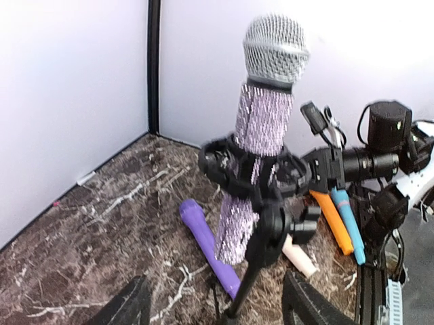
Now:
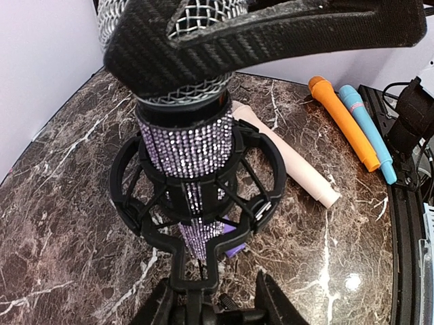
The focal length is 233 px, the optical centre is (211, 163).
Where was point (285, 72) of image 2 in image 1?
hidden
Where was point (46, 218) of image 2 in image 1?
[91, 251]
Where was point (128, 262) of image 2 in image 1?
[159, 295]
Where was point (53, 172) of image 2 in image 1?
[100, 216]
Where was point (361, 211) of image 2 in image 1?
[332, 282]
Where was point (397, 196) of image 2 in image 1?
[365, 273]
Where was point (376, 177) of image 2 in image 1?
[350, 259]
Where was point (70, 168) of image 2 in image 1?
[116, 217]
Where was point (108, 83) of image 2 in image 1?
[149, 153]
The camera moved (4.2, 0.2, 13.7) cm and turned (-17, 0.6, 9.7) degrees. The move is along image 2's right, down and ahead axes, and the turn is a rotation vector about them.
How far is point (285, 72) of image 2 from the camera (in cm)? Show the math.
Match in image 1: hidden, so can't triangulate
Estimated depth ≈ 55.3 cm
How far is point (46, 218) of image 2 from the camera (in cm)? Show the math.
Match in image 1: (91, 251)
Lens distortion: too large to triangulate
Estimated depth ≈ 30.0 cm
